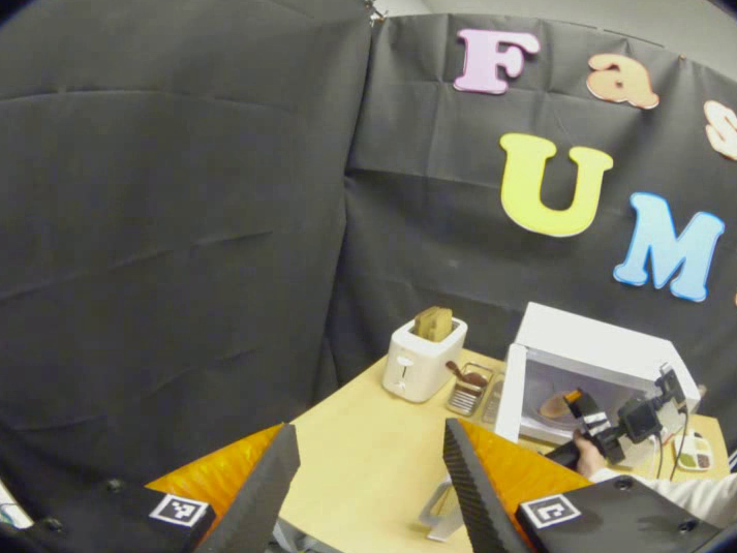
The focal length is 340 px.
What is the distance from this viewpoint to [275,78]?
740 mm

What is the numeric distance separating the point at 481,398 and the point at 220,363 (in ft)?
2.338

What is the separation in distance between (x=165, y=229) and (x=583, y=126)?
1.227 m

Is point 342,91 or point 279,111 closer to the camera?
point 279,111

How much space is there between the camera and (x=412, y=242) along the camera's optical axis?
1088 millimetres

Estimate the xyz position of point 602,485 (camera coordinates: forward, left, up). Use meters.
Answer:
(0.059, -0.068, -0.069)

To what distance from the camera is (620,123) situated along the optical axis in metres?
0.715

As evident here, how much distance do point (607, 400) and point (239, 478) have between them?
740 millimetres

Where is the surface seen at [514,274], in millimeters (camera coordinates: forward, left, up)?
(969, -457, 9)

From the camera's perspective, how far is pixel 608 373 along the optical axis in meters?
0.478

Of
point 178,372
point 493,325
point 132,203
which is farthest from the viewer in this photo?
point 493,325

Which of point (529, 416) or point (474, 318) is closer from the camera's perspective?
point (529, 416)

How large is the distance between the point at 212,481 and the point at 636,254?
3.746ft

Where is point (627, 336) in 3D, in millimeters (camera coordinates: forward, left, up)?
(631, -651, -168)

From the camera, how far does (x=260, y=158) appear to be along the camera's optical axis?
31.80 inches

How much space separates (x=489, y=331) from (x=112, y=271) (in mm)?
1092

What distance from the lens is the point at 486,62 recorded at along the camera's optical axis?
34.49 inches

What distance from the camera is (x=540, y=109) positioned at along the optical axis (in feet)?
2.749

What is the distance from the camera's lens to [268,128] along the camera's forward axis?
2.598 feet

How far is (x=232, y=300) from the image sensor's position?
856 millimetres

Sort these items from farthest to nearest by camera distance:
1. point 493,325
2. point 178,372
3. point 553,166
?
point 493,325, point 553,166, point 178,372

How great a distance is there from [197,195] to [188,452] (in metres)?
0.863

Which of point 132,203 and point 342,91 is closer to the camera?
point 132,203
